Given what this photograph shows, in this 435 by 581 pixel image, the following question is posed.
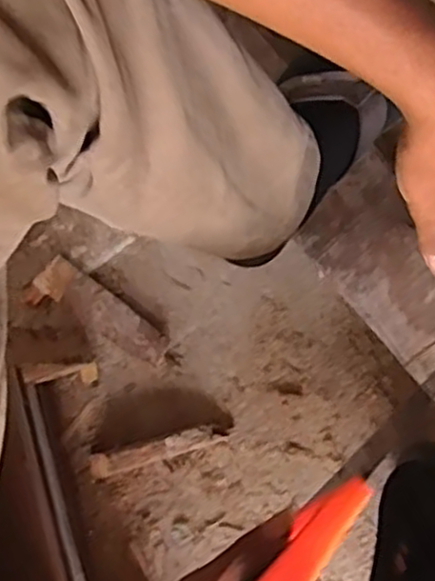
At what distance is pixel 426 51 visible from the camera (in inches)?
11.04

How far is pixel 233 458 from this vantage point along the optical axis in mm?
734

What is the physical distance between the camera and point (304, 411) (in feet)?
2.383

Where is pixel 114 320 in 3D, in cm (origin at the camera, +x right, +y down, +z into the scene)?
(-10.2, 2.7, 74.1)

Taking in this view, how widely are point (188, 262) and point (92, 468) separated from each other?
0.222 meters

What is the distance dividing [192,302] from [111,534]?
23.4 centimetres

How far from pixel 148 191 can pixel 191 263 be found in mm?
372

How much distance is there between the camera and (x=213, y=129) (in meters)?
0.378

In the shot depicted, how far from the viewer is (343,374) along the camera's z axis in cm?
72.4

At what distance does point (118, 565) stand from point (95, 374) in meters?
0.180

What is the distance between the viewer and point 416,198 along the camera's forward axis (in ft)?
1.156

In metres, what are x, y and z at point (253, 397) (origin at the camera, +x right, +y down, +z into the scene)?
(0.039, 0.106, 0.735)

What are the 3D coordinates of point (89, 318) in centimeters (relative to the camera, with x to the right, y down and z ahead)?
(-12.7, 2.5, 74.6)

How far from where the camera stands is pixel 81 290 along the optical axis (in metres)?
0.745

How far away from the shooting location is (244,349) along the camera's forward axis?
0.739 meters

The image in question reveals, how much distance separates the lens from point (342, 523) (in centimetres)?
41.3
